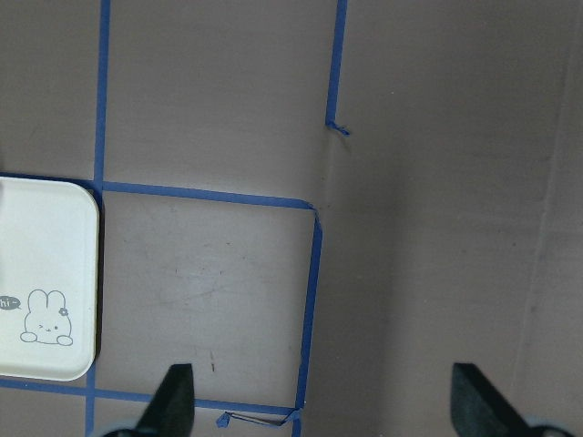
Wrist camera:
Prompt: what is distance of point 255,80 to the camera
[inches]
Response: Roughly 17.2 inches.

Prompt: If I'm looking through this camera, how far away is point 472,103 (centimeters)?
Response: Roughly 43.8 centimeters.

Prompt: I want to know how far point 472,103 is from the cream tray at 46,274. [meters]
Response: Roughly 0.496 meters.

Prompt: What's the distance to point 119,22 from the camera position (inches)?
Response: Roughly 17.0 inches.

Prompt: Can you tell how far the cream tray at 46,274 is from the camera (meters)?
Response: Roughly 0.466 meters.

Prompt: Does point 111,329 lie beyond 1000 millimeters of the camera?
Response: No.

